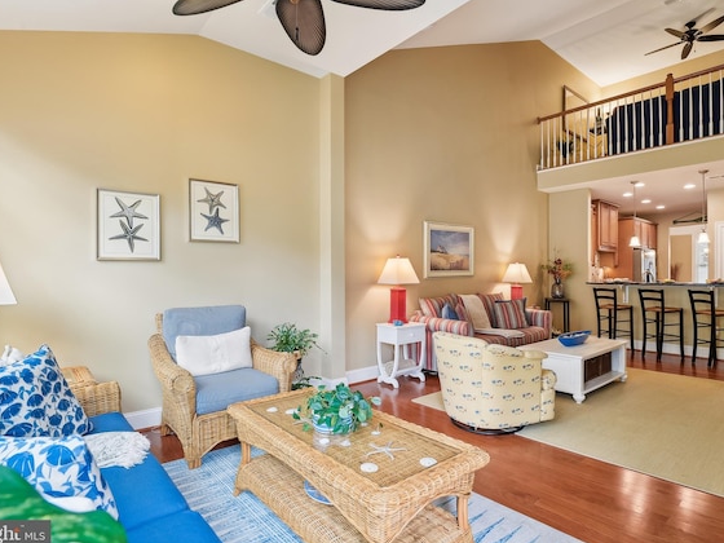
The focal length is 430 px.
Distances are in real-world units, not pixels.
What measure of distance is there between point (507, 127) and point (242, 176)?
466 cm

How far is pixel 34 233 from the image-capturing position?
119 inches

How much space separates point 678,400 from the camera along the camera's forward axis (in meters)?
4.03

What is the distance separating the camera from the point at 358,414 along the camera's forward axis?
6.67 ft

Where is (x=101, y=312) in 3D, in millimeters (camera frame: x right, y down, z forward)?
(-1966, 309, 3278)

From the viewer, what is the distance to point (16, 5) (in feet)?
8.77

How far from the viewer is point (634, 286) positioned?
258 inches

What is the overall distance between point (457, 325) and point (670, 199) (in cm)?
627

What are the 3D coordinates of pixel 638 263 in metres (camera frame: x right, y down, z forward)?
(5.95, -0.18, 8.99)

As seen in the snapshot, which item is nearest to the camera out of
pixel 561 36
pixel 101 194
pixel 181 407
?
pixel 181 407

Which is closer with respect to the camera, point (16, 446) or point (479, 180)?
point (16, 446)

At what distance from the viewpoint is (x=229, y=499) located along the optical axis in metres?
2.38

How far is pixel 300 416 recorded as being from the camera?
221cm

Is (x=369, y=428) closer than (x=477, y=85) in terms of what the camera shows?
Yes

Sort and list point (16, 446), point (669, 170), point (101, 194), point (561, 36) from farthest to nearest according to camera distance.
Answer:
1. point (561, 36)
2. point (669, 170)
3. point (101, 194)
4. point (16, 446)

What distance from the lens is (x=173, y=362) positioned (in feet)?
10.0

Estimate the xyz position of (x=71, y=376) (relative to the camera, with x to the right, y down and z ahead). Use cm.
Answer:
(-177, 65, 266)

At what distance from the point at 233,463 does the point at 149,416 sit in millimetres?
1104

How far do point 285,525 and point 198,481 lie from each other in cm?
75

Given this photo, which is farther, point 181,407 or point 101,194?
point 101,194

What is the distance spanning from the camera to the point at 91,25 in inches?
123

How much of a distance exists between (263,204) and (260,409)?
2.24 m

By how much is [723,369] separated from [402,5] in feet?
19.4
